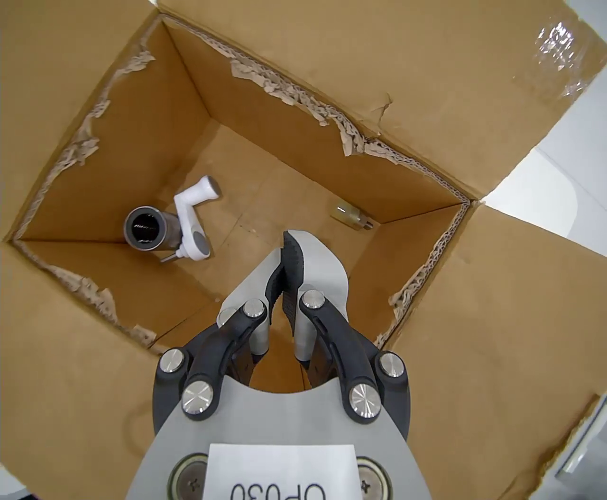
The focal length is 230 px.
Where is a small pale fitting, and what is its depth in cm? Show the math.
Location: (350, 215)
Edge pixels: (333, 206), (372, 228)
Span in the image = √((372 − 333)² + (228 − 206)²) = 45 px
Actual span ≈ 6.3 cm
Distance from the camera = focal length × actual span ÷ span in the image = 230 × 6.3 ÷ 45 = 32.2 cm
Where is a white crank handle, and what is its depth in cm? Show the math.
Location: (191, 220)
Edge pixels: (186, 256), (200, 179)
Span in the image = √((200 − 186)² + (256 − 179)²) = 78 px
Actual span ≈ 10.6 cm
Distance from the camera = focal length × actual span ÷ span in the image = 230 × 10.6 ÷ 78 = 31.3 cm
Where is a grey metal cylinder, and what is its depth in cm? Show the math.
Location: (147, 233)
Edge pixels: (152, 207), (152, 250)
Span in the image = 250 − 207 = 43 px
Actual span ≈ 5.0 cm
Distance from the camera = focal length × actual span ÷ span in the image = 230 × 5.0 ÷ 43 = 26.7 cm
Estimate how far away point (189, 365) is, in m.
0.072
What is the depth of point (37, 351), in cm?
15.8
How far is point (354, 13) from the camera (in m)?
0.130
